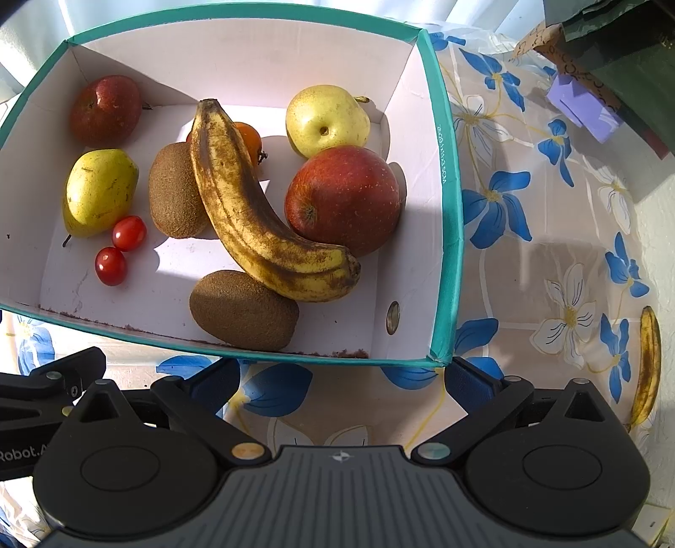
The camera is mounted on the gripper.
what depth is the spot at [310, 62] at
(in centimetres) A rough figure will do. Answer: 19 cm
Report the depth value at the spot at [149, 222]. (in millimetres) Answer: 202 mm
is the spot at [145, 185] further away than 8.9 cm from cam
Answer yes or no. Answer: yes
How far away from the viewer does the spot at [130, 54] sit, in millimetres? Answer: 156 mm
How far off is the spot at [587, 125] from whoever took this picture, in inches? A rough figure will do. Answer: 9 in
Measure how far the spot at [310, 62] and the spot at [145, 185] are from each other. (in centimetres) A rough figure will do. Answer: 16 cm
